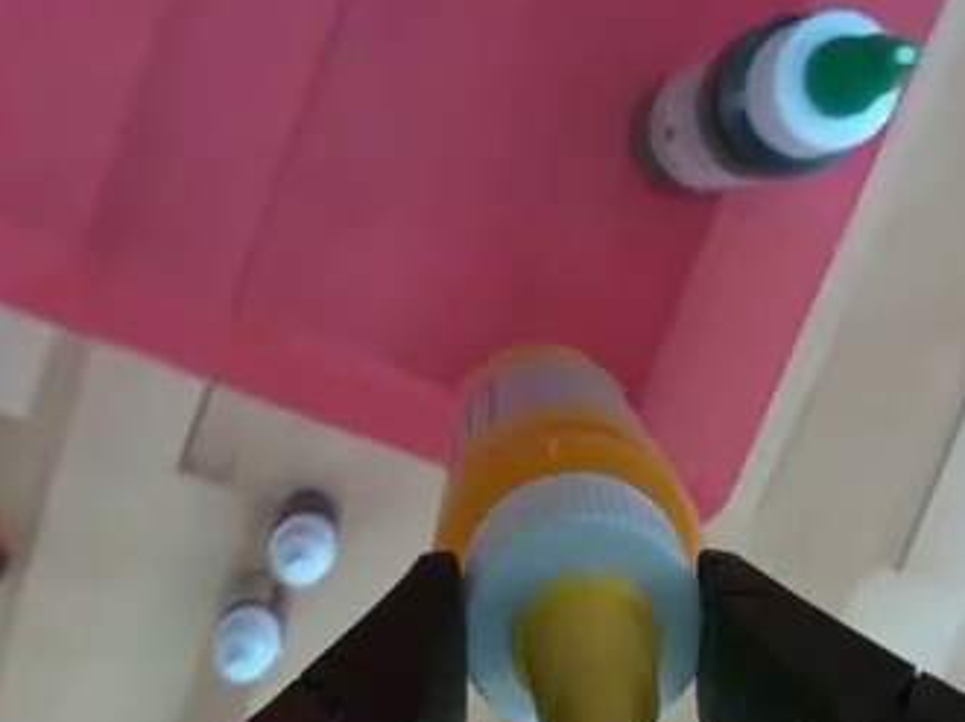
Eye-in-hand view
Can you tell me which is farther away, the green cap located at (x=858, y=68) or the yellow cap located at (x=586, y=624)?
I'd go with the green cap.

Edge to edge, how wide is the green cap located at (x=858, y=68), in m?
0.014 meters

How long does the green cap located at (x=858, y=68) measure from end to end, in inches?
My estimate is 0.8 inches.

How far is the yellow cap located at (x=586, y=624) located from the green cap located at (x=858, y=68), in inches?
I'd say 5.5 inches.

